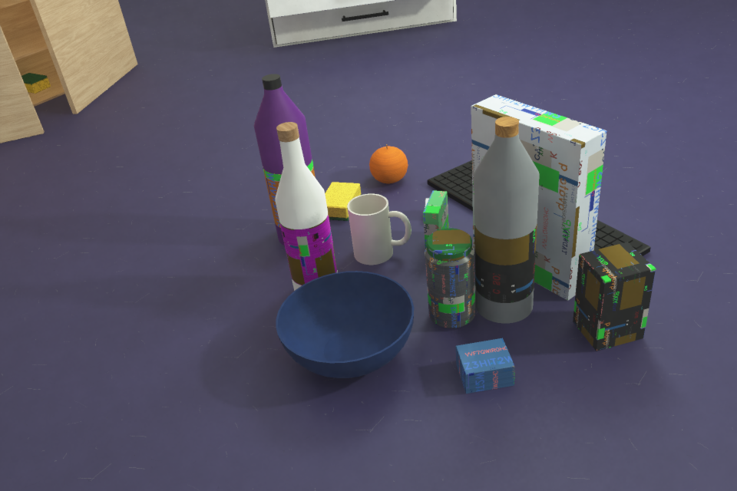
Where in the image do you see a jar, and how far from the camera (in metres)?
(451, 278), 0.957 metres

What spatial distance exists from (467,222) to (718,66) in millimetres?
943

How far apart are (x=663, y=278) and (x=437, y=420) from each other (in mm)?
454

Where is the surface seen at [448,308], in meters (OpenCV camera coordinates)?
(0.118, 0.093, 0.991)

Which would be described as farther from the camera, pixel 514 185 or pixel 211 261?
pixel 211 261

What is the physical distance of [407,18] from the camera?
7.229 feet

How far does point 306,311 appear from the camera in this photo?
1030mm

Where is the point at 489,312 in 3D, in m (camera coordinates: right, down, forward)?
(0.183, 0.102, 1.018)

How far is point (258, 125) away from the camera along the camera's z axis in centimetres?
112.1

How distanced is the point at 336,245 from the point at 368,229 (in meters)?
0.123

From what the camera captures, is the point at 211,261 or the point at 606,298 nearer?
the point at 606,298

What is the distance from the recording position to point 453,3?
2208mm

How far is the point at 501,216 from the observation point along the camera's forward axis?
0.910 metres

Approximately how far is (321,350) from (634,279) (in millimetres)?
451

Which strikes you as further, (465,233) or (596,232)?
(596,232)

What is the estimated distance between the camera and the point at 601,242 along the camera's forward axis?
113.1 centimetres

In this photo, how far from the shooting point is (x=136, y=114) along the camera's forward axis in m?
1.854

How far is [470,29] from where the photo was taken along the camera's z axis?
2.154 metres

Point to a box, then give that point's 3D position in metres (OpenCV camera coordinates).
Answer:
(613, 295), at (0.326, 0.067, 0.897)
